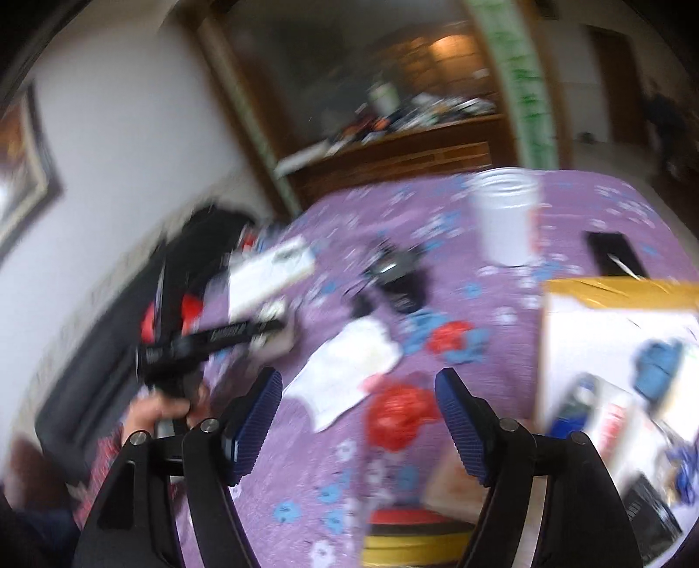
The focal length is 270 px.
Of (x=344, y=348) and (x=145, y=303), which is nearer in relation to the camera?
(x=344, y=348)

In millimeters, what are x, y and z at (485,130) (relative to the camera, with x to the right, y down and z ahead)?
(536, -706, 858)

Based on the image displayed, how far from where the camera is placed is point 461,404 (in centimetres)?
8.7

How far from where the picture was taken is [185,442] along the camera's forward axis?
0.205ft

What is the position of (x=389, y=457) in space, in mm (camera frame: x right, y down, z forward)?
(28, 130, 196)

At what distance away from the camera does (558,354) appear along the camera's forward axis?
0.636 feet

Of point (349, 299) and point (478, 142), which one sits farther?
point (478, 142)

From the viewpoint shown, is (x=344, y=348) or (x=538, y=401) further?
(x=344, y=348)

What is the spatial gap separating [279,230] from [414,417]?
1322 mm

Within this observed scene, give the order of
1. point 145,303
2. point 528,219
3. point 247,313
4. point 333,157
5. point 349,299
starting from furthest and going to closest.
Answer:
point 333,157
point 145,303
point 247,313
point 349,299
point 528,219

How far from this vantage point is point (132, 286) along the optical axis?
3.179 ft

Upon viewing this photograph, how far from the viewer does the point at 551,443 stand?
61 mm

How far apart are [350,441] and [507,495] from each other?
0.197 metres

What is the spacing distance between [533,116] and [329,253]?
116.8cm

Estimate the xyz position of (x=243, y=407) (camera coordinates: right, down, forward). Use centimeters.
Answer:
(-4.0, 3.8, 8.5)

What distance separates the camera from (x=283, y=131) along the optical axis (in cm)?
137.0

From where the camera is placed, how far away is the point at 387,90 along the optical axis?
102.8cm

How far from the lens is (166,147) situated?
3.807ft

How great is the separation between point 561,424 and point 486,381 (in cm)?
8.6

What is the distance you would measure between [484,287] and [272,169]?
173.4 cm

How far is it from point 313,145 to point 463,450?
1.718 metres

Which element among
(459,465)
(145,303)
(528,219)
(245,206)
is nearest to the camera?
(459,465)

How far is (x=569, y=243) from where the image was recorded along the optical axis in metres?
0.290
